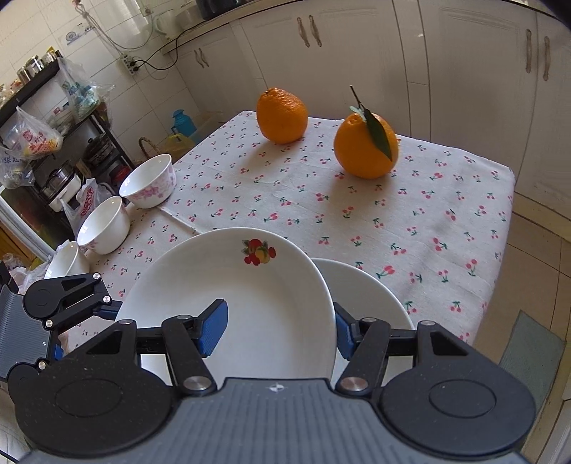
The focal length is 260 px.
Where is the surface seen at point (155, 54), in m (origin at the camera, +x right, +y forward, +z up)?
(-0.846, 1.355, 1.332)

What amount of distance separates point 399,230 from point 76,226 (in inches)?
59.16

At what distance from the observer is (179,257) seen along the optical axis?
0.633 ft

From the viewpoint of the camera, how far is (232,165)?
431 millimetres

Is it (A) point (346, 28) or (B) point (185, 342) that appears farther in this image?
(A) point (346, 28)

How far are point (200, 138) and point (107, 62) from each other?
35.99 inches

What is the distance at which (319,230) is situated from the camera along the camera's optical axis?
28.7cm

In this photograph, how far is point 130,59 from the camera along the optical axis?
124.3 centimetres

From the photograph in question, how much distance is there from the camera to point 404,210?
26.7 cm

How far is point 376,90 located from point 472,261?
2.959 ft

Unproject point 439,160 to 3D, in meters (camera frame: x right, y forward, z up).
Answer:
(0.217, 0.292, 0.112)

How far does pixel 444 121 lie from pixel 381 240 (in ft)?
2.67

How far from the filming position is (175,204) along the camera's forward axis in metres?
0.41

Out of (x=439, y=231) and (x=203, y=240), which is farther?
(x=439, y=231)

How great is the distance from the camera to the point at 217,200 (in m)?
0.38

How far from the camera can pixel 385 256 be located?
0.795 feet
